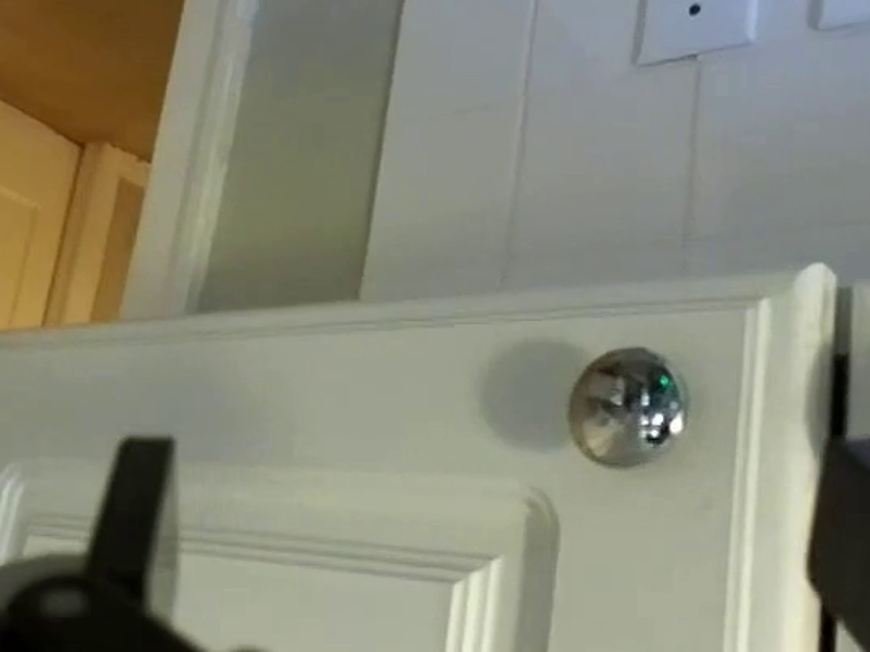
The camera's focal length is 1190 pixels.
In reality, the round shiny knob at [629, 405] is 1.1 inches wide.
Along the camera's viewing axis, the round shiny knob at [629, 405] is 11.4 inches out.
